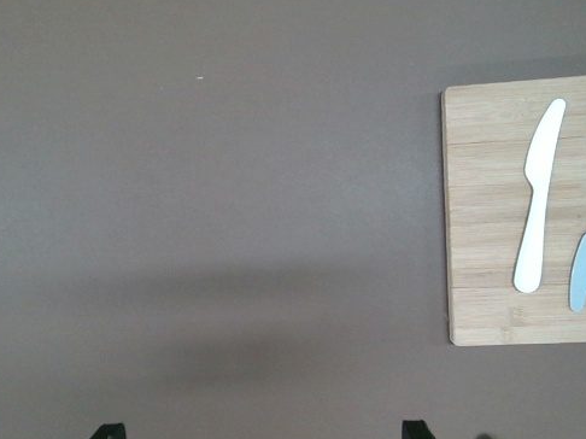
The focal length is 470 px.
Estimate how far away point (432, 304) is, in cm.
44.7
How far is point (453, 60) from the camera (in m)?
0.431
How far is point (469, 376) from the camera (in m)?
0.449
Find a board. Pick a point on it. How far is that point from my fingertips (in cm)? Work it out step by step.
Where the fingertips would meet: pixel (263, 428), depth: about 16.4 cm
Board: pixel (488, 118), depth: about 41.8 cm
Ahead = object depth - fingertip depth = 41.8 - 16.4 = 25.4 cm
Right of the fingertips: about 18.6 cm
Down from the fingertips: about -18.6 cm
Total distance = sqrt(ahead^2 + right^2 + down^2) = sqrt(25.4^2 + 18.6^2 + (-18.6)^2) = 36.6 cm
